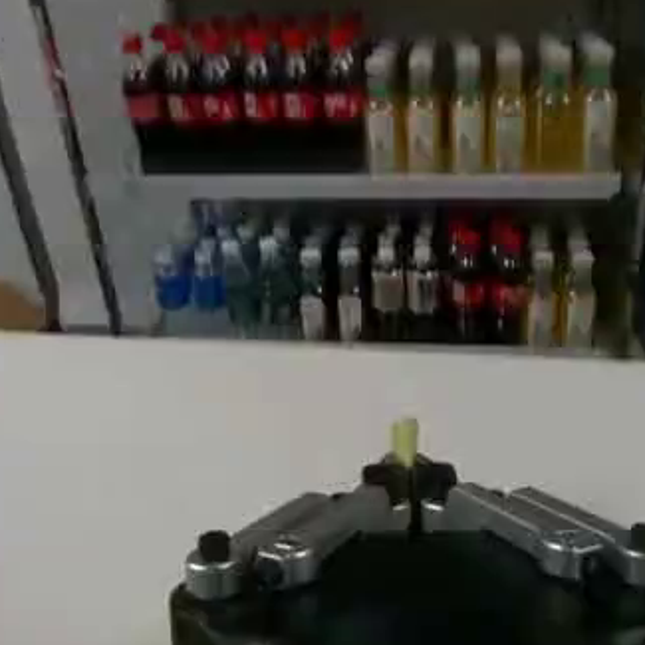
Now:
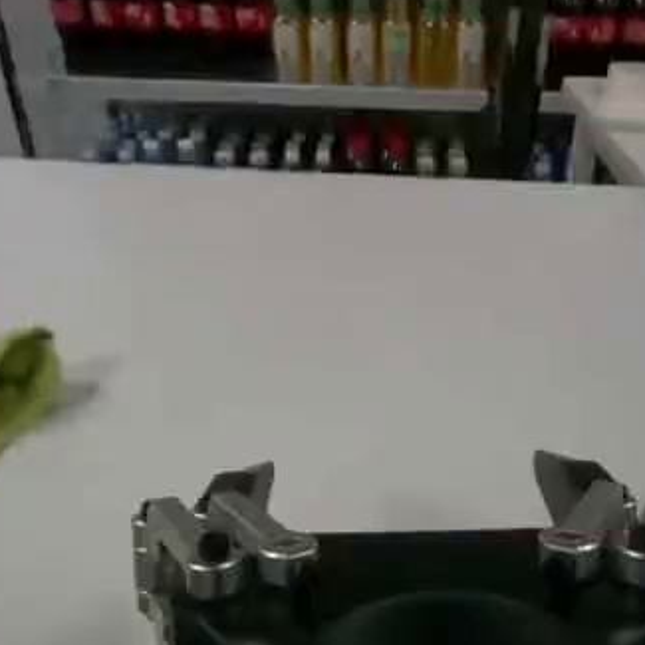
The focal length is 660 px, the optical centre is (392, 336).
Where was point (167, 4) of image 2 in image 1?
[249, 96]
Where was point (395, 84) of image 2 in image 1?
[508, 171]
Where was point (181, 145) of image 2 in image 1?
[263, 245]
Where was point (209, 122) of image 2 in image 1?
[293, 213]
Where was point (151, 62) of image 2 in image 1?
[232, 157]
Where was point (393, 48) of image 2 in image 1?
[505, 131]
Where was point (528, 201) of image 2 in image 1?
out of view
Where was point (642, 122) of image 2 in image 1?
out of view
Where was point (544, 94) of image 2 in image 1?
out of view
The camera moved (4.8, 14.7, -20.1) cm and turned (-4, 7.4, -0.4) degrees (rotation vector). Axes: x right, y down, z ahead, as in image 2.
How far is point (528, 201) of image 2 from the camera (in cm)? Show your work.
Match in image 1: out of view, so can't triangulate
Depth by eye: about 63.6 cm
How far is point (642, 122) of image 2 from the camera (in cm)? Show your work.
Match in image 1: out of view, so can't triangulate
Depth by eye: about 92.3 cm
